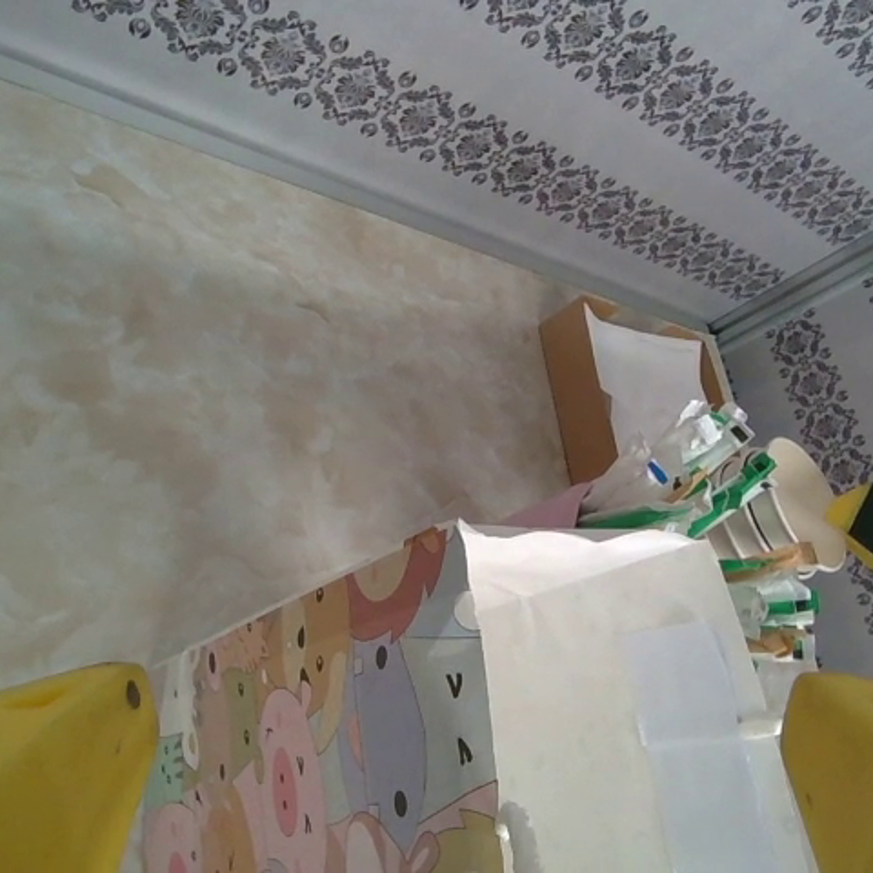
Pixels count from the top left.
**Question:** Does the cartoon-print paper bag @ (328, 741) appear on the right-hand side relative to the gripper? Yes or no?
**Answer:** No

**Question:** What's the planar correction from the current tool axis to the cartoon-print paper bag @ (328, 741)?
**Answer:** 1.6 inches left / 3.9 inches down

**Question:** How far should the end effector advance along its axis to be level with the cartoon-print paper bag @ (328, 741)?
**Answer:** Around 3.2 inches

